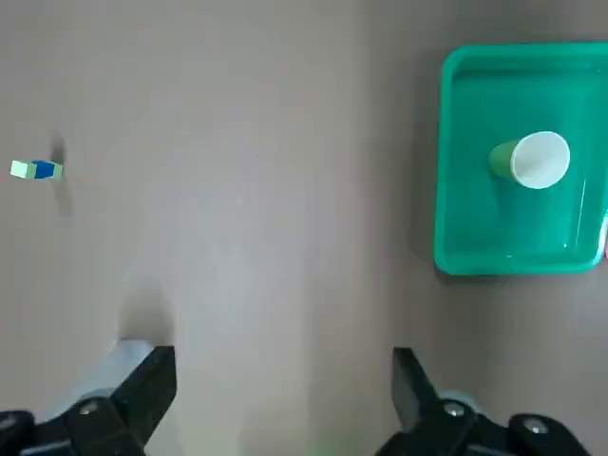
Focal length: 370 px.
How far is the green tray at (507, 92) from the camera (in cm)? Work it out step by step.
Physical size: about 33.5 cm
Edges: (521, 45), (521, 273)
Apparent size = 273 - 45 = 228 px
Depth = focal length * physical size / apparent size = 370 * 33.5 / 228 = 54.4 cm
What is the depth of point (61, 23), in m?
0.540
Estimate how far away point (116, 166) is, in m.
0.581
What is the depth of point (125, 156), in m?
0.577
